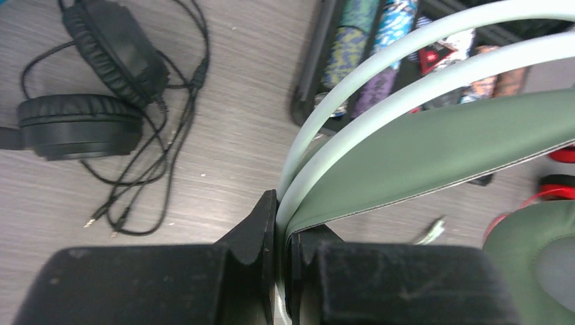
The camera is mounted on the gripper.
(1) Could you estimate how far the spot at column 492, row 136 is from the camera? (in metres)
Solution: 0.089m.
(2) How far does the camera sit from the spot at column 197, row 160? (in metres)
Solution: 0.370m.
(3) How far does the camera sit from the spot at column 428, row 57? (in metres)
Solution: 0.381m.
(4) If I'm looking through this camera, how far away is the spot at column 550, row 179? (in metres)
Solution: 0.527m.
(5) Which object, the spot at column 93, row 175 or the spot at column 109, row 122, has more distance to the camera?
Solution: The spot at column 93, row 175.
(6) how far is it the spot at column 428, row 57 to the spot at column 492, row 136
(in metres)
Solution: 0.342m.
(7) At what distance from the camera does the spot at column 16, row 44 appear? (in metres)
Solution: 0.303m.
(8) What is the direct line distance between the spot at column 109, row 122 and the spot at column 550, row 179? (in metres)
Solution: 0.695m.
